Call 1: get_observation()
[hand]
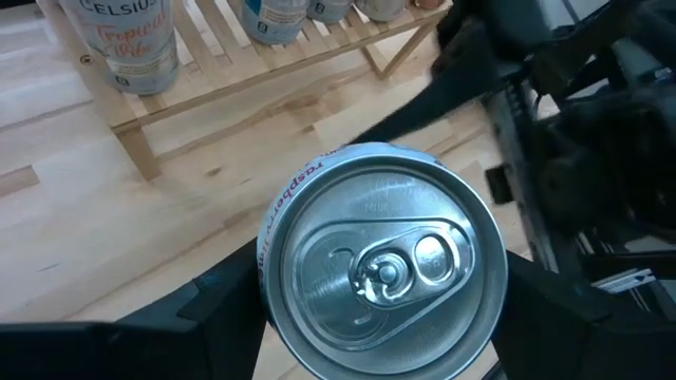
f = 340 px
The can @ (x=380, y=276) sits 0.076 metres from the camera.
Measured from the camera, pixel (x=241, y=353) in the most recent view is 0.076 metres away.
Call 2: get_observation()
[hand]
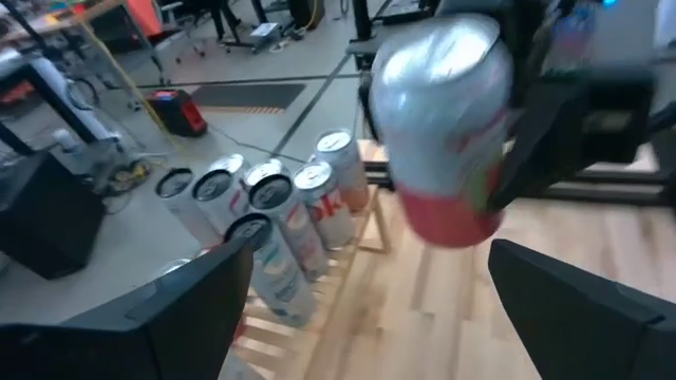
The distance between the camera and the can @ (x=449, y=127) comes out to 0.145 metres.
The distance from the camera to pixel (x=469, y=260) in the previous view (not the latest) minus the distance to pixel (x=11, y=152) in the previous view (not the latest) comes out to -0.284 metres.
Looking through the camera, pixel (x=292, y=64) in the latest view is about 3.547 metres away.
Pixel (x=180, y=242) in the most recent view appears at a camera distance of 2.090 metres.
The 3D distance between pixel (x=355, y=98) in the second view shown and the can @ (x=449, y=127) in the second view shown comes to 2.741 metres.
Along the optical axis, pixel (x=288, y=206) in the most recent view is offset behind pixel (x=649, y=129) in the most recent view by 0.187 metres.
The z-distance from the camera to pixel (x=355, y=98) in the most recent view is 2.783 metres.
